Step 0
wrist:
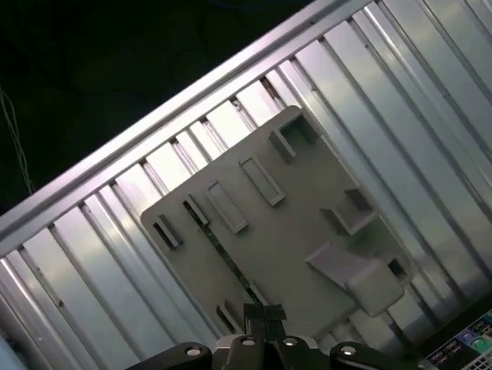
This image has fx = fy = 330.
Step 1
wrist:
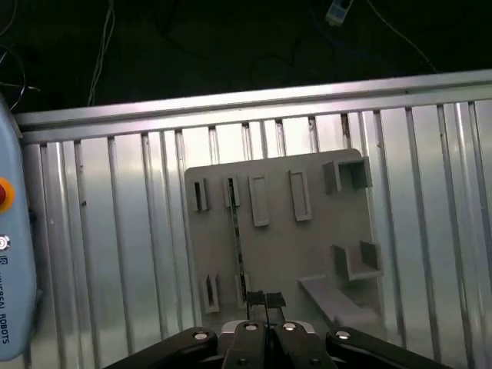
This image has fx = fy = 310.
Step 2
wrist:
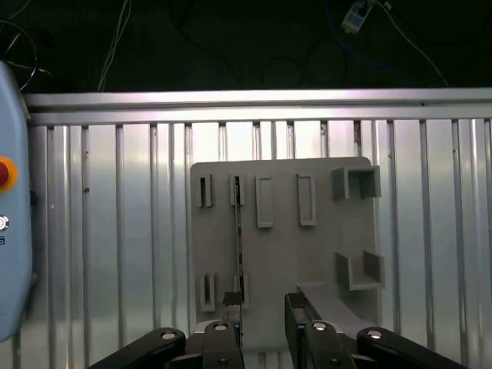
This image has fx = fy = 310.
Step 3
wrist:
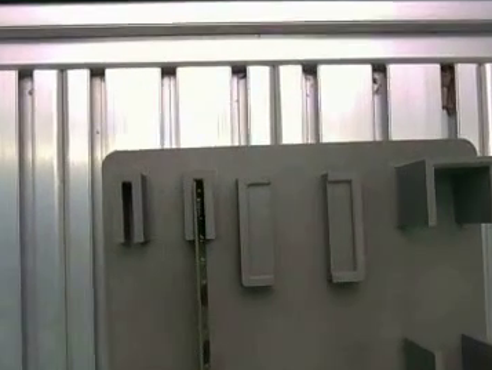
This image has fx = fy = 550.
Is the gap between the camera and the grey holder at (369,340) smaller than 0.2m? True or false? False.
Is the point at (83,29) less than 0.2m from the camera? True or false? False.
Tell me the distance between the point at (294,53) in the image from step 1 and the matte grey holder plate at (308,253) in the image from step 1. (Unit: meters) Approximately 1.053m.
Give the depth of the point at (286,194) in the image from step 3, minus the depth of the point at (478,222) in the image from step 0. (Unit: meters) -0.066m.
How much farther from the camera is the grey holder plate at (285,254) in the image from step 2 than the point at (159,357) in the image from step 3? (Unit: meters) 0.056m.
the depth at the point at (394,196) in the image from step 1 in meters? Approximately 0.362m.
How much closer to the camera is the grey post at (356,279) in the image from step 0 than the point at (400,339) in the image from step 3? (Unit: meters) 0.083m.
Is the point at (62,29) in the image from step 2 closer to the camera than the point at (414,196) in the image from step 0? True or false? False.
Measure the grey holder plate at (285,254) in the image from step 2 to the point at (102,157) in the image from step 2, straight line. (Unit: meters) Approximately 0.236m.
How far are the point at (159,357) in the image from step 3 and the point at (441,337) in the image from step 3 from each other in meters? Approximately 0.154m.
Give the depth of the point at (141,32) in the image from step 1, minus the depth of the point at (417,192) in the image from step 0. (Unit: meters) 0.837m.
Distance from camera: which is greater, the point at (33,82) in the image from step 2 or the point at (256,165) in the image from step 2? The point at (33,82) in the image from step 2.
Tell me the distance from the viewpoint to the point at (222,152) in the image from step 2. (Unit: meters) Approximately 0.356m.
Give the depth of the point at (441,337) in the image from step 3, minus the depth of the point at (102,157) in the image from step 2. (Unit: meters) -0.049m.
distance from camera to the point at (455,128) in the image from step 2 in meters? Approximately 0.364m.
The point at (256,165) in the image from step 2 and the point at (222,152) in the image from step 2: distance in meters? Approximately 0.044m.
